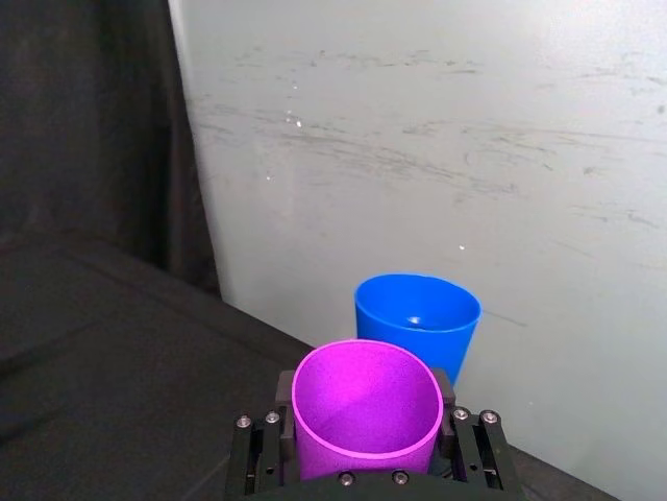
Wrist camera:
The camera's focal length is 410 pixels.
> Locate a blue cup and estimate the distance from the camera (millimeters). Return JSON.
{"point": [416, 311], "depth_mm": 232}
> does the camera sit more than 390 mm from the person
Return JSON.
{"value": null}
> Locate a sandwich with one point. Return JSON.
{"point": null}
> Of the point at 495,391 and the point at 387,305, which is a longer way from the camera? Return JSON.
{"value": "point at 495,391"}
